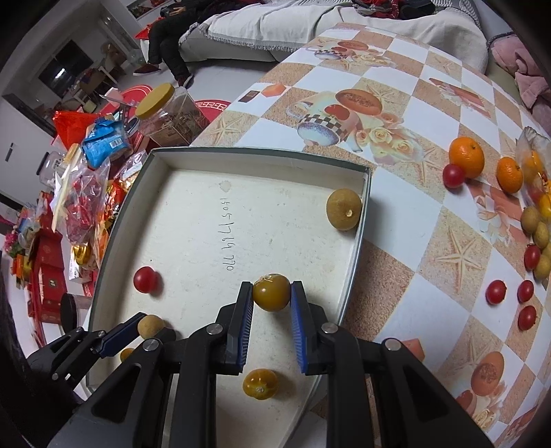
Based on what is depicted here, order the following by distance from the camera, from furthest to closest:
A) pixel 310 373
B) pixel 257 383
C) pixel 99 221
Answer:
pixel 99 221
pixel 257 383
pixel 310 373

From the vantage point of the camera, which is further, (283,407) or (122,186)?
(122,186)

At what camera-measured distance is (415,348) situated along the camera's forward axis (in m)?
0.11

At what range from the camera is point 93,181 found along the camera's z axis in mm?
381

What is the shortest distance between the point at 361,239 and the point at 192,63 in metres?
2.27

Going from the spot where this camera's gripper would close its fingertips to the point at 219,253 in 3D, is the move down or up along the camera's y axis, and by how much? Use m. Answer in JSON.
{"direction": "up", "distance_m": 0.023}

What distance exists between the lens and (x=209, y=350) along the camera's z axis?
6.5cm

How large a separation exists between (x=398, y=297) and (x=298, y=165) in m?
0.12

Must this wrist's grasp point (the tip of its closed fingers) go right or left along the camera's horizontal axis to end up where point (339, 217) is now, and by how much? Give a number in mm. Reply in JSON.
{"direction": "right", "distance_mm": 43}

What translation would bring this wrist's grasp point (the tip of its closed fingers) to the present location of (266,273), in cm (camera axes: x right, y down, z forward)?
(-0.4, -0.9, 2.0)

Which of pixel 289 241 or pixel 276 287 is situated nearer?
pixel 276 287

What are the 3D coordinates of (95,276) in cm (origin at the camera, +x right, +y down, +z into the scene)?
(-54.0, 12.8, 48.1)

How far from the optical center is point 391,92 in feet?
0.57

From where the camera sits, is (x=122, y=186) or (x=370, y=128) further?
(x=122, y=186)

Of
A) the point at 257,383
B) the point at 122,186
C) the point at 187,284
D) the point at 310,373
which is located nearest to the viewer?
the point at 310,373

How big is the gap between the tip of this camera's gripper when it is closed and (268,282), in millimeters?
20

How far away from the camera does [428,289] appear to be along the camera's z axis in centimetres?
11.8

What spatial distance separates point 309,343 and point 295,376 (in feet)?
0.26

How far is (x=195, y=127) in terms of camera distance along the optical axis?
1.452 ft

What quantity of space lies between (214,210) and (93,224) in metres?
0.43

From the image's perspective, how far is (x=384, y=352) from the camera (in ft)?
0.20

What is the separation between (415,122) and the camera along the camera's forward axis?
156 mm

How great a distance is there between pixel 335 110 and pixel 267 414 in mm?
279

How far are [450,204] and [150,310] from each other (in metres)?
0.28

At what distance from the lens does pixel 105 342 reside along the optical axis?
11.1cm

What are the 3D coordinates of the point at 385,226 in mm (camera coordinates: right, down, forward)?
(86, -6, 140)

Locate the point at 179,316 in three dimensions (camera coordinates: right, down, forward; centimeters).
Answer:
(-7.5, 6.7, 15.5)
